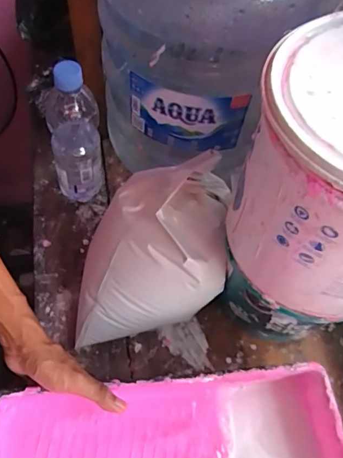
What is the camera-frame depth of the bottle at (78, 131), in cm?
58.3
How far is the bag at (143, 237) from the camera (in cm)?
52.3
